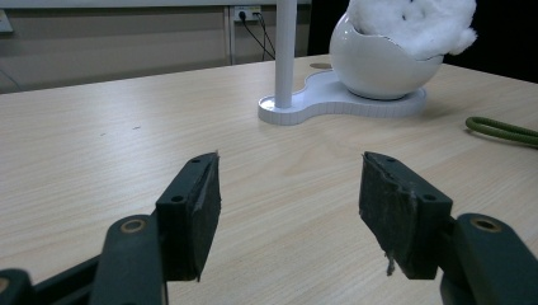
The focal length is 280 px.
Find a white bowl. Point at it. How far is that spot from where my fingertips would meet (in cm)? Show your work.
Where the fingertips would meet: pixel (292, 170), depth ≈ 11.4 cm
White bowl: pixel (374, 62), depth ≈ 30.1 cm
Forward = object depth − fingertip depth = 30.1 − 11.4 = 18.7 cm
Right of the fingertips ≈ 10.7 cm
Down from the fingertips ≈ -10.6 cm
Total distance = √(forward² + right² + down²) = √(18.7² + 10.7² + (-10.6)²) = 24.0 cm
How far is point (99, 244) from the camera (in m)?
0.161
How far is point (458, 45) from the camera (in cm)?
30.5
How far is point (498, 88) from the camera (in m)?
0.443
